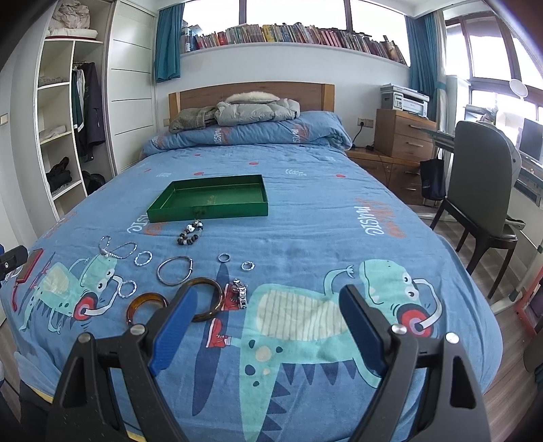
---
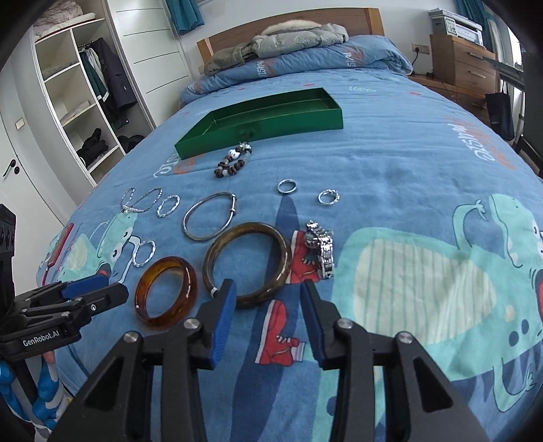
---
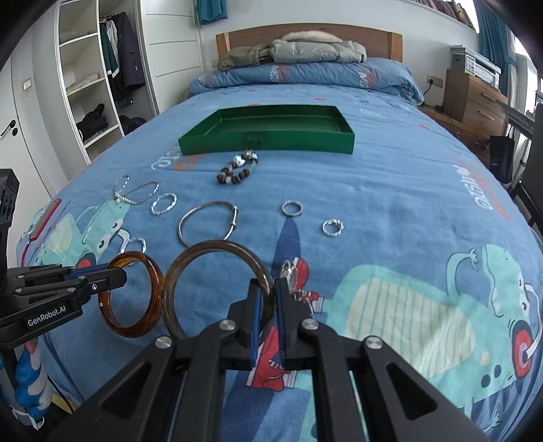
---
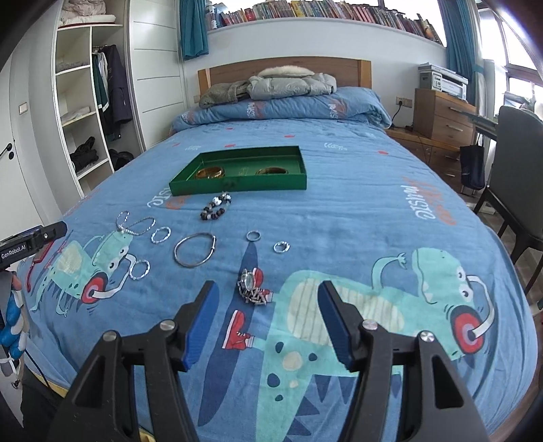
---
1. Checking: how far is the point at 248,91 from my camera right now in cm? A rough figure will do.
It's roughly 119 cm from the lens.
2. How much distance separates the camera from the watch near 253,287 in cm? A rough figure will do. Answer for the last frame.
24 cm or so.
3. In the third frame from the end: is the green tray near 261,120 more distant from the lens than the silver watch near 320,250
Yes
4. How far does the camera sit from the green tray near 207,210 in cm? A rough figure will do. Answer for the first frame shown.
Roughly 46 cm.
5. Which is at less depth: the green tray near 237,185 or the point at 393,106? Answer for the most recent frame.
The closer one is the green tray near 237,185.
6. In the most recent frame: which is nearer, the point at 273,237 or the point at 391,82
Pretty sure it's the point at 273,237.
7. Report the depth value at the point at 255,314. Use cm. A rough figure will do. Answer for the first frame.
The point at 255,314 sits about 27 cm away.
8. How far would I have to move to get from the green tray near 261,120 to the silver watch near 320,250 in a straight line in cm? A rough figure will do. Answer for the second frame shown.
Somewhere around 24 cm.
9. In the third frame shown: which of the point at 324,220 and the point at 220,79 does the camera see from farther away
My answer is the point at 220,79.
